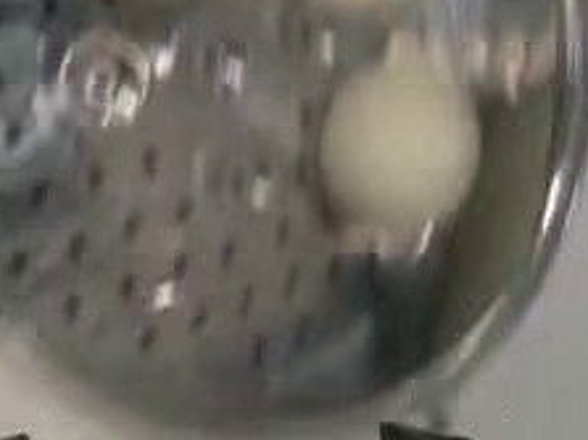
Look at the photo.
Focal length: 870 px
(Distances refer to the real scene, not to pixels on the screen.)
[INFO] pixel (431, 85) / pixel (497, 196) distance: 5.7 cm.
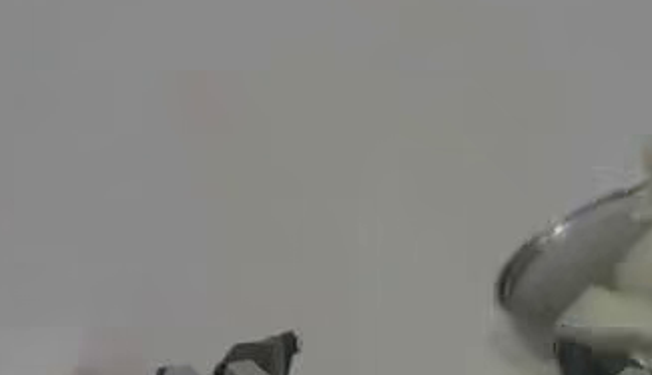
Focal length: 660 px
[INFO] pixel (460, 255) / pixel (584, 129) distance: 18.9 cm.
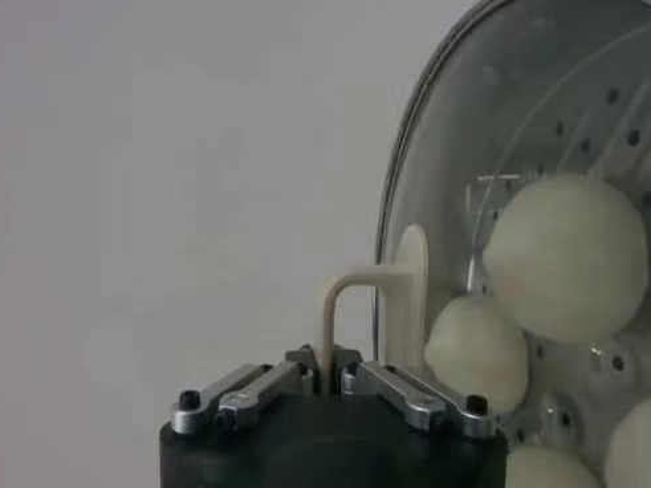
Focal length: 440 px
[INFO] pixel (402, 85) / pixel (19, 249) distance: 48.1 cm.
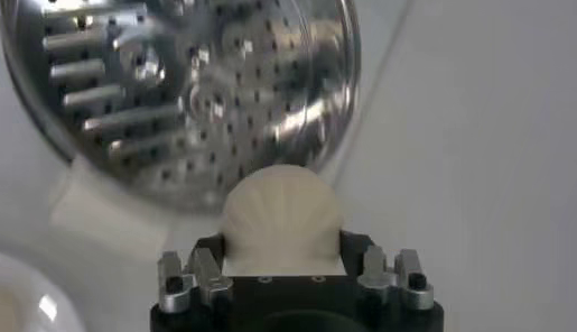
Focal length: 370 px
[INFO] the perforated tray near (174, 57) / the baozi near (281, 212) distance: 19.6 cm.
